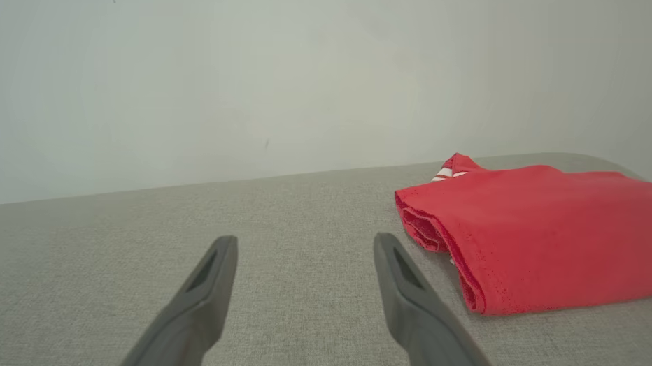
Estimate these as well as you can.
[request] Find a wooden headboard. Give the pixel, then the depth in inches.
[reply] I can't tell, because I don't see any wooden headboard.
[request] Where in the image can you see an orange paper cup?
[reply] I can't see the orange paper cup here.
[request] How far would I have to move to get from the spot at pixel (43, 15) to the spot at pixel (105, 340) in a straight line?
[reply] 23 inches
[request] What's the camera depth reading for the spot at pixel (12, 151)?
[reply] 25 inches
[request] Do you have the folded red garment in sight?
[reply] yes
